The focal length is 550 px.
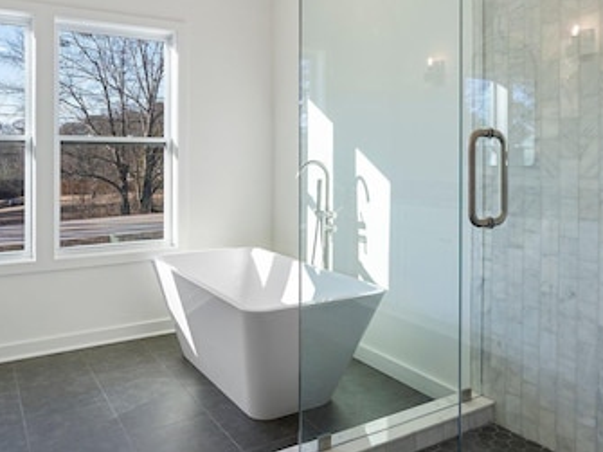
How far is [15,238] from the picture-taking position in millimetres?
3498

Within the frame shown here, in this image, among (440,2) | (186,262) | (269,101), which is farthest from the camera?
(269,101)

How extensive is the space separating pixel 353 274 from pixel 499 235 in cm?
76

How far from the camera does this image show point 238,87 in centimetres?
401

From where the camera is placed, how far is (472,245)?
256cm

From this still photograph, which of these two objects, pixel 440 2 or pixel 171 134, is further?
pixel 171 134

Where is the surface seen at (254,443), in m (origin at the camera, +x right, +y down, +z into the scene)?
(-0.20, 0.92, 2.45)

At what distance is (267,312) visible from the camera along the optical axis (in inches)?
94.6

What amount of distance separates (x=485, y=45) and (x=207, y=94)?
2110mm

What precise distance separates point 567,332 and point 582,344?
0.07 m

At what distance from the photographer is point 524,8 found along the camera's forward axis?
2.29 meters

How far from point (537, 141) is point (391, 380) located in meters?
1.17

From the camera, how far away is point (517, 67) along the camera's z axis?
234 centimetres

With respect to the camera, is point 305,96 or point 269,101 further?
point 269,101

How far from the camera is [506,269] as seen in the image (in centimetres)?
250

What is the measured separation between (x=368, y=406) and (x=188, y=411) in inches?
39.5

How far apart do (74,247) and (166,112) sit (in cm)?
111

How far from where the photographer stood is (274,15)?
4091mm

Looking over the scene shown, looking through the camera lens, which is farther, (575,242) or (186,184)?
(186,184)

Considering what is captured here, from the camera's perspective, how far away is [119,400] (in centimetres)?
287

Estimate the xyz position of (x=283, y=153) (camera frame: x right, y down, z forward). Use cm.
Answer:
(-13, -55, 411)

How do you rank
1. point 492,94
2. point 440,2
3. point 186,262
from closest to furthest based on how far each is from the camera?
1. point 440,2
2. point 492,94
3. point 186,262

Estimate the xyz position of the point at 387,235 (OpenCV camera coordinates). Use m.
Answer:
(0.33, 0.03, 2.10)
